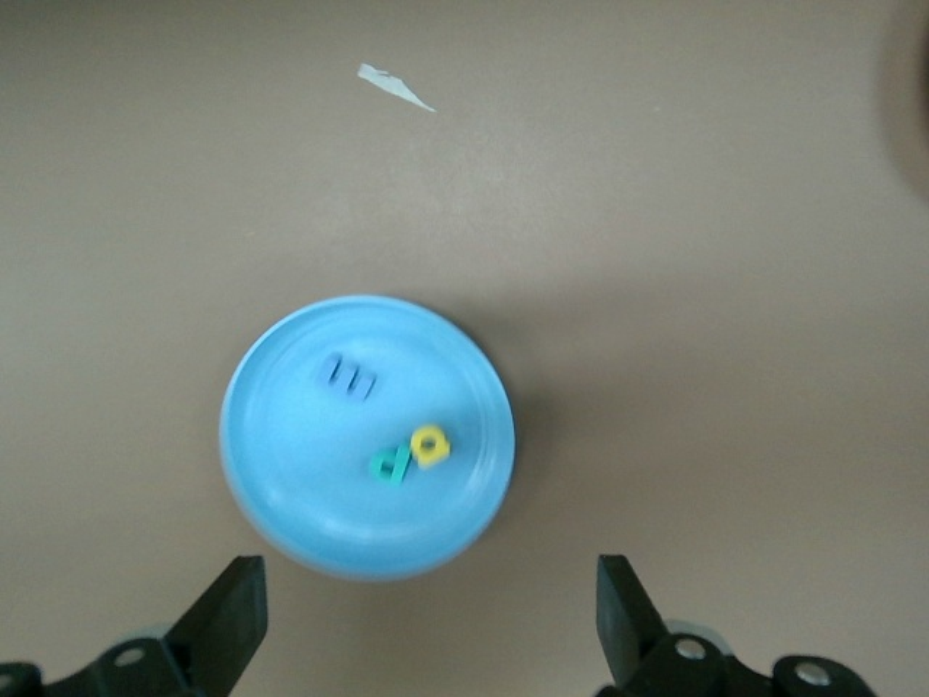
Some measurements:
In the wrist view, how should the gripper be shifted to sit in line with the blue plate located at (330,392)? Round it. Adjust 9 cm to the left and 2 cm up.
Is the blue plate still farther away than 10 cm along the line the tool tip is pointing? (yes/no) yes
